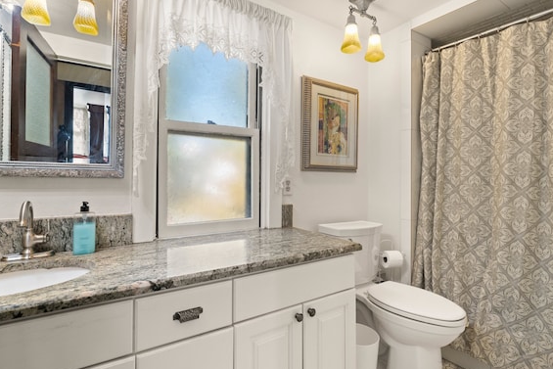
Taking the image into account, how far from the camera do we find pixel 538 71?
5.02ft

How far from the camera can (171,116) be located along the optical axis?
147 cm

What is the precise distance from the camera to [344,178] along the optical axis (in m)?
2.12

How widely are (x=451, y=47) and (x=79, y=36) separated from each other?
220 cm

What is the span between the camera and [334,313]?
4.27 feet

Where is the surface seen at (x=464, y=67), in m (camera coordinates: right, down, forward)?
(1.21, -0.76, 1.81)

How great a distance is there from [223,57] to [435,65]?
1.46 metres

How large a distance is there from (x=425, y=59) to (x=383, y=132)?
583mm

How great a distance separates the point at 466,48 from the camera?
71.0 inches

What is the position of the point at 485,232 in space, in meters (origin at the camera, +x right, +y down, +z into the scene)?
(1.27, 0.29, 1.73)

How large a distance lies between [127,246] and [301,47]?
1.59m

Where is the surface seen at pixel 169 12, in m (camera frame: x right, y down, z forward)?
(-0.50, -0.81, 1.29)

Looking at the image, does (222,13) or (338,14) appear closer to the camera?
(222,13)

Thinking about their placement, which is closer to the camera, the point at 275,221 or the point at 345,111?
the point at 275,221

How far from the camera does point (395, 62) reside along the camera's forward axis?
6.87 ft

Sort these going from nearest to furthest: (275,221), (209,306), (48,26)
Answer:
(209,306) < (48,26) < (275,221)

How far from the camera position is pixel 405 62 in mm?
2026

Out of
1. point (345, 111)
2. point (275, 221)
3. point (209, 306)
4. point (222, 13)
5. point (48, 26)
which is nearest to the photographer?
point (209, 306)

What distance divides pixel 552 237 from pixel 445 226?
0.51 m

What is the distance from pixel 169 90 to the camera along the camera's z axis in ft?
4.79

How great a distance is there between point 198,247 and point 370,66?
6.34ft

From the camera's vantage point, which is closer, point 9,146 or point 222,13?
point 9,146

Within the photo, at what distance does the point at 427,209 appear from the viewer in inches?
77.2
